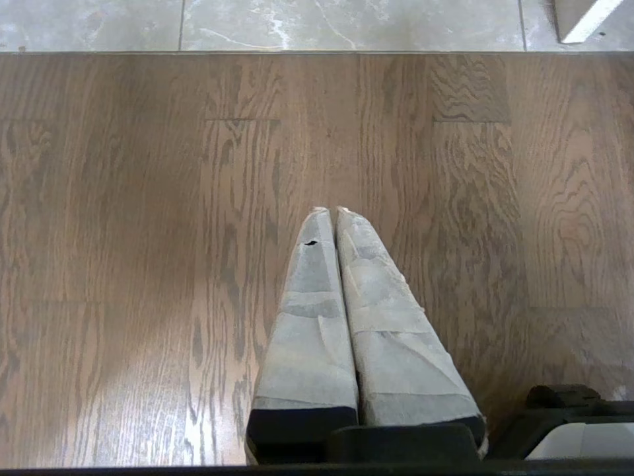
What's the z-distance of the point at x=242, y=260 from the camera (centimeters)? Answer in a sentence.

The scene depth at the point at x=242, y=260 is 67.8 cm.

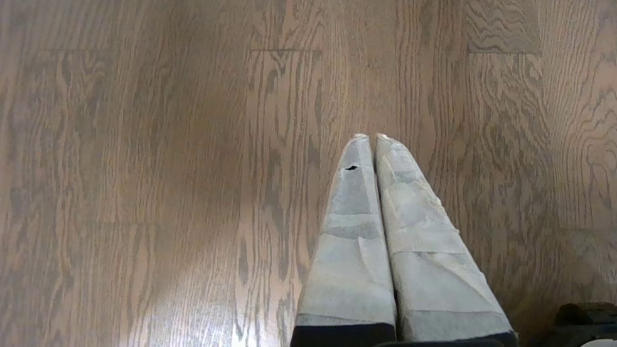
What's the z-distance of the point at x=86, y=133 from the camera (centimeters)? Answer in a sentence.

The scene depth at the point at x=86, y=133 is 73.3 cm.

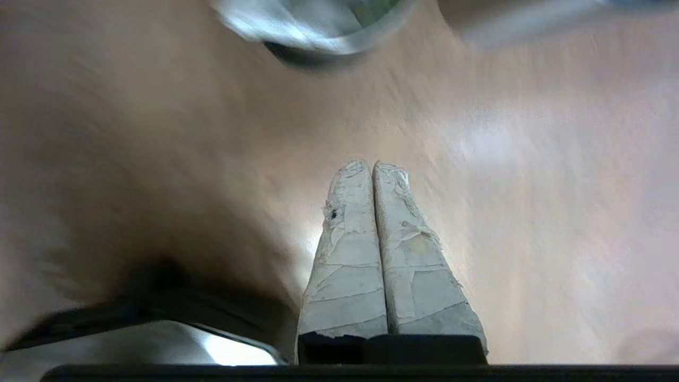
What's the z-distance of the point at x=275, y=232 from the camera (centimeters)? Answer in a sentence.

The scene depth at the point at x=275, y=232 is 70.9 cm.

